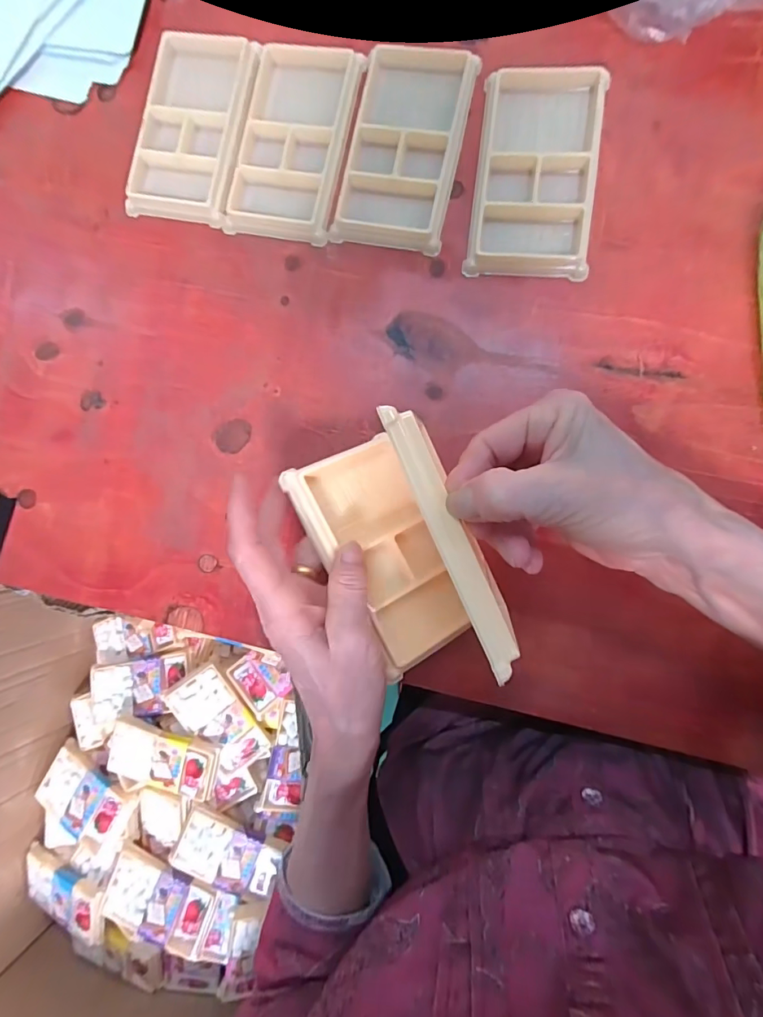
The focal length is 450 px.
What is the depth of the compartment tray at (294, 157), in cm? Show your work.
Endpoints: (315, 47), (273, 238)
Physical span: about 14.1 cm
Span in the image = sqrt((315 - 273)^2 + (238 - 47)^2) = 196 px
Depth = focal length * physical span / span in the image = 450 * 14.1 / 196 = 32.4 cm
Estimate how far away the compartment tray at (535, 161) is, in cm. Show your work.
Endpoints: (548, 68), (524, 277)
Physical span: about 14.0 cm
Span in the image = sqrt((548 - 524)^2 + (277 - 68)^2) = 210 px
Depth = focal length * physical span / span in the image = 450 * 14.0 / 210 = 30.0 cm
